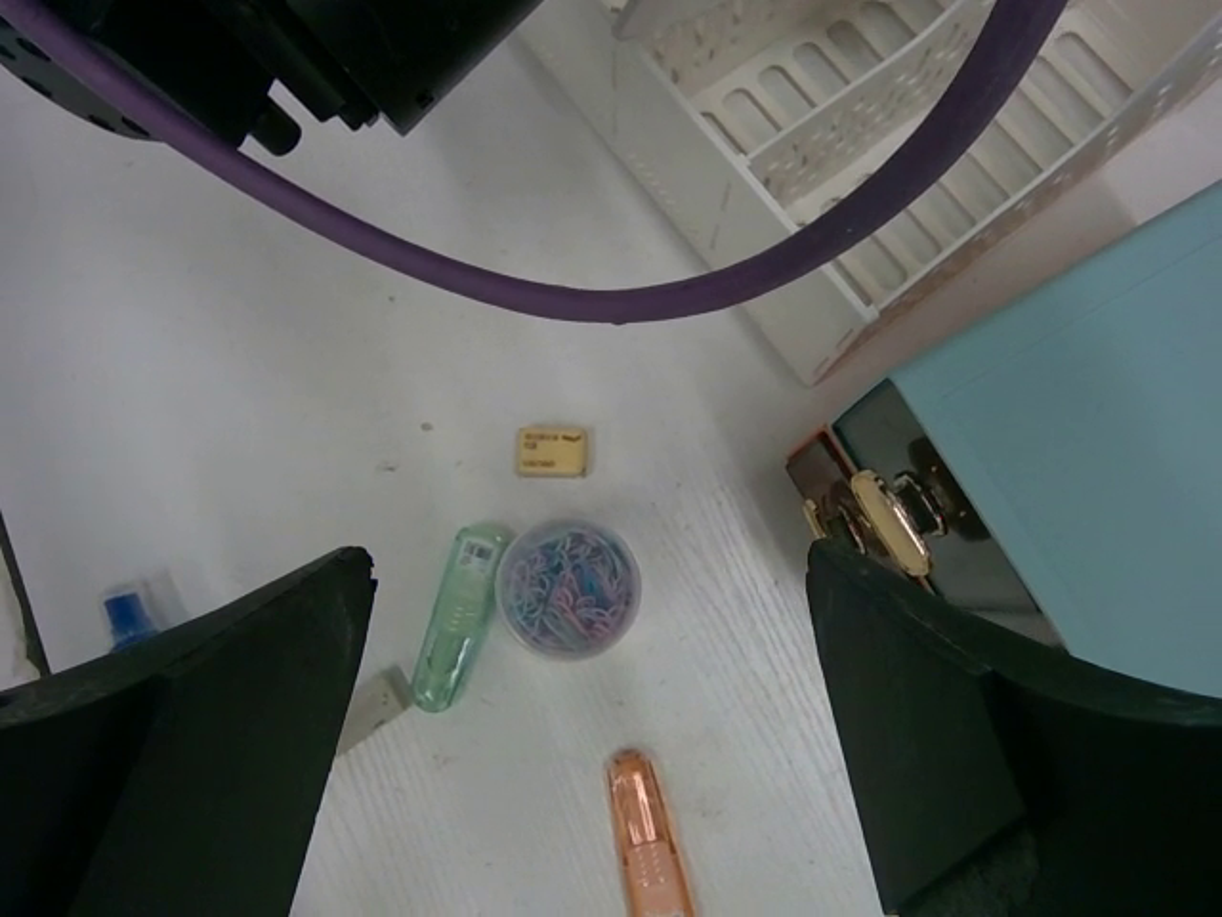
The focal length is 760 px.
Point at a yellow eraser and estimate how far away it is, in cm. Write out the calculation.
Pixel: (548, 449)
Opposite edges: (518, 451), (587, 451)
Size in pixels = 587 − 518 = 69 px
Actual size ≈ 3.3 cm
Distance = focal length × actual size / size in pixels = 760 × 3.3 / 69 = 36.3 cm
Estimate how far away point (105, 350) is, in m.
0.379
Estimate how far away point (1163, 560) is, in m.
0.213
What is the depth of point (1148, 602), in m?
0.211
